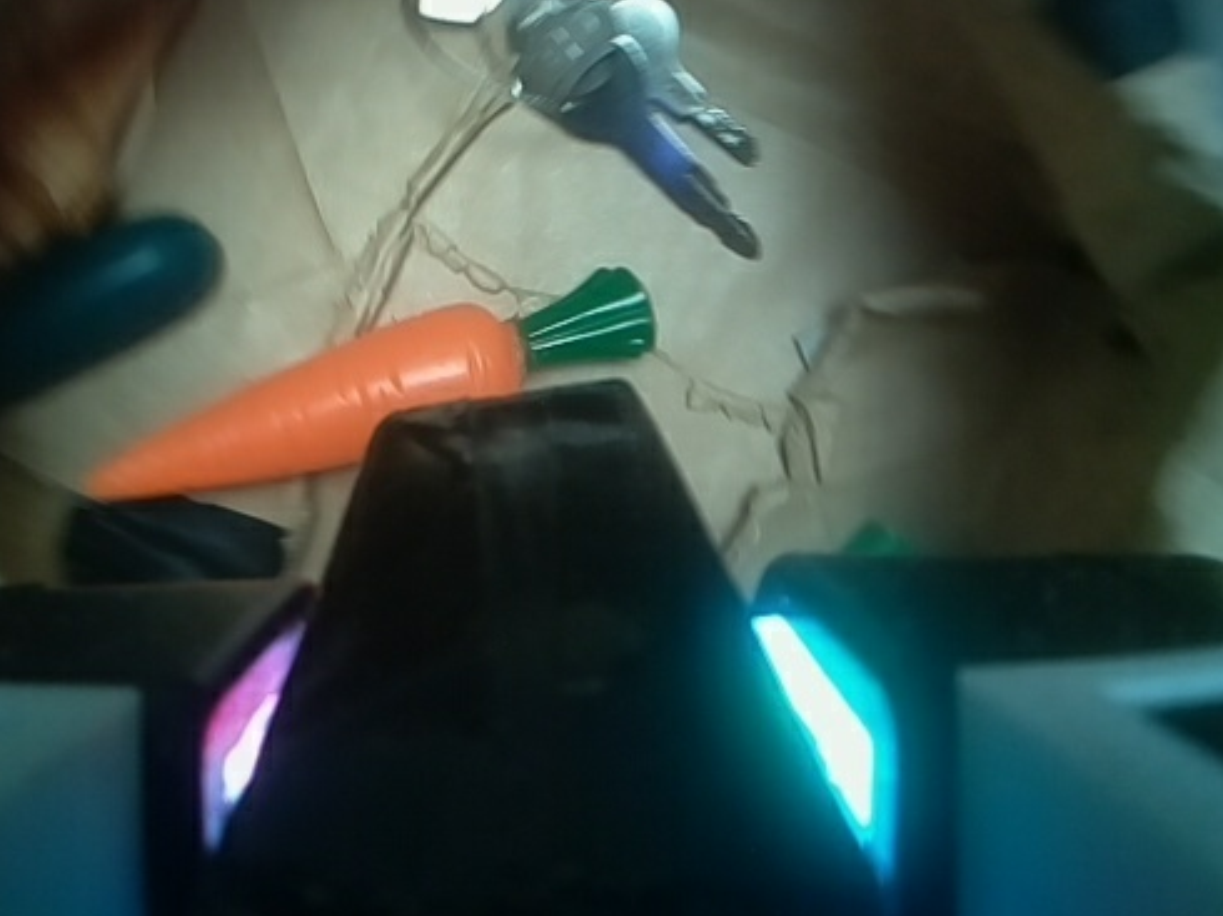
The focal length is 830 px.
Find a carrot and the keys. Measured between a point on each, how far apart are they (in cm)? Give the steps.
Carrot: at (340, 403), depth ≈ 17.7 cm
Keys: at (577, 46), depth ≈ 19.5 cm
Gap in the image plane ≈ 9.9 cm
Depth gap = 19.5 − 17.7 = 1.8 cm
Total distance = √(gap in the image plane² + depth gap²) = √(9.9² + 1.8²) = 10.1 cm
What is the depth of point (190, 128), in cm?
19.8
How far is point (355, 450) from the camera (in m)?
0.181
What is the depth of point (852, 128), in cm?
19.7
